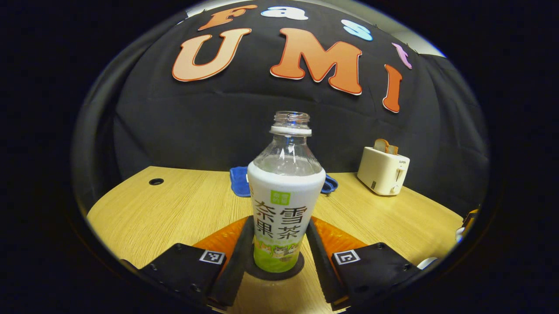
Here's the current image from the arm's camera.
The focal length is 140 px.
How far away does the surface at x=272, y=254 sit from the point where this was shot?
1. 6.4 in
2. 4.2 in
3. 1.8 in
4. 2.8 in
2
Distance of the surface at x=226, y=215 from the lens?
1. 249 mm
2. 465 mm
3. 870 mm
1
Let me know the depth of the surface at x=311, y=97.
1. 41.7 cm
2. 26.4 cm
1
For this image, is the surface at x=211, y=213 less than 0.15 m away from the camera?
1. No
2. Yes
1
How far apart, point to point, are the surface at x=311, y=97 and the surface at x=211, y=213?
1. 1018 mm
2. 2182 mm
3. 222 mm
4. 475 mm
4
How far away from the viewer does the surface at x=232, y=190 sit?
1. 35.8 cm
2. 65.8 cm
1
